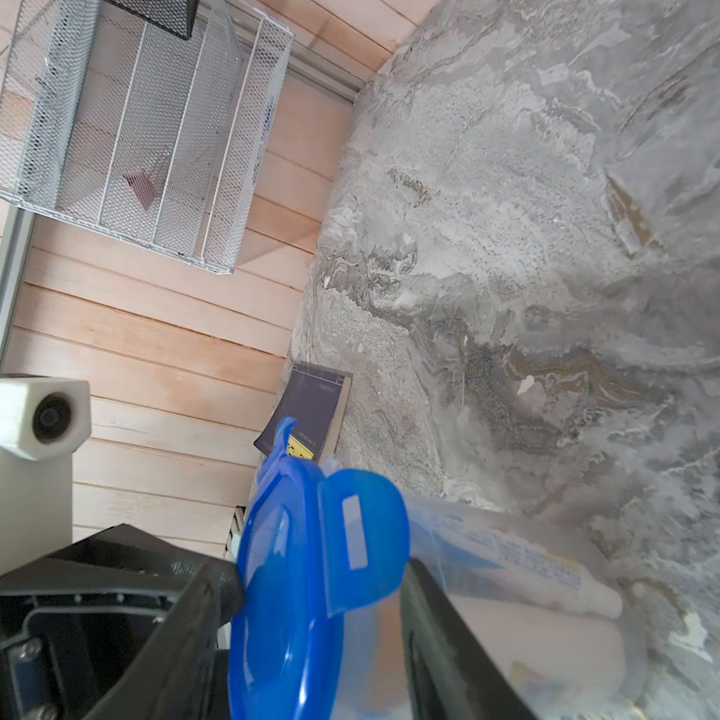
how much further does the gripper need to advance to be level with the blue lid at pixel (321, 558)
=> 0.4 in.
